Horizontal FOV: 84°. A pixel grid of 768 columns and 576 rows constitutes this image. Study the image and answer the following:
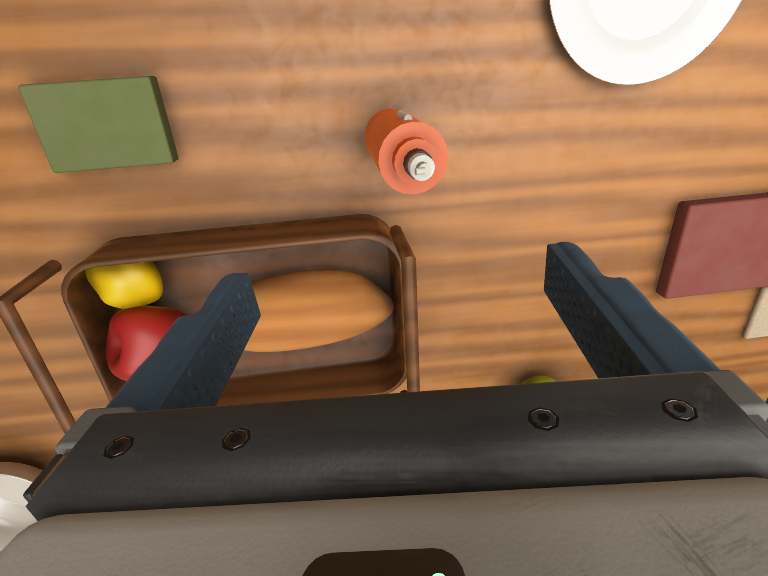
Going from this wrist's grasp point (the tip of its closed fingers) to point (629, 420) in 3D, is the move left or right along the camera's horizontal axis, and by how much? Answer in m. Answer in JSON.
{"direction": "right", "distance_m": 0.033}

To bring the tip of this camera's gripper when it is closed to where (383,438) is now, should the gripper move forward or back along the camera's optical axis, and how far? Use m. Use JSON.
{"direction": "back", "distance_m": 0.095}

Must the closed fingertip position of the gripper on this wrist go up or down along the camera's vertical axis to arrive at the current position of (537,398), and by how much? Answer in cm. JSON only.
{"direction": "down", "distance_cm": 2.1}

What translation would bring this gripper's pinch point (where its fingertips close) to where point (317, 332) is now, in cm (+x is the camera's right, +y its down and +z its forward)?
(-9.8, 6.5, 43.4)

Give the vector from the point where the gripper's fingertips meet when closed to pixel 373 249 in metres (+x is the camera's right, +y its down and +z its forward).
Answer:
(-0.020, -0.054, 0.461)

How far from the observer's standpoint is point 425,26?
0.513 m

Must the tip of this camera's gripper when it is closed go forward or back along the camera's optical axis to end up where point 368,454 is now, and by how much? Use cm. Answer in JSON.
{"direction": "back", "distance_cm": 9.8}

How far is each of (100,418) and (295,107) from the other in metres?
0.522

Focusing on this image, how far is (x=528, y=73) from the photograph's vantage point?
55.1 cm

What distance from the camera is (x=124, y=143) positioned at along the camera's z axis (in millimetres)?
506

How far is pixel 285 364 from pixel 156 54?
1.488ft

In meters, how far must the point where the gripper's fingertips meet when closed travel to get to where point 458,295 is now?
0.536

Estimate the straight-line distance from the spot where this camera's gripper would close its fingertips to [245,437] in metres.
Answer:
0.100

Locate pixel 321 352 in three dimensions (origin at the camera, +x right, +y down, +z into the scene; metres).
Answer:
(-0.101, 0.104, 0.694)

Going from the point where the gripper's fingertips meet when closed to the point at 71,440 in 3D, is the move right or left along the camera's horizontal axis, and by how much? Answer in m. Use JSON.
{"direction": "left", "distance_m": 0.070}

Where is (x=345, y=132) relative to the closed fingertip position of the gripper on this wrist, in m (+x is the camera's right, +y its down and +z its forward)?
(-0.055, -0.199, 0.392)

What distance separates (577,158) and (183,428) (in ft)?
2.140

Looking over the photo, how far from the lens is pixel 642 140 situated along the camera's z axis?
610 mm

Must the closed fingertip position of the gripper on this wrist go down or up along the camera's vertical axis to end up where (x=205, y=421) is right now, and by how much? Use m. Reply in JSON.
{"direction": "down", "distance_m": 0.026}

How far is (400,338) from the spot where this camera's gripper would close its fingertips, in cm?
47.6
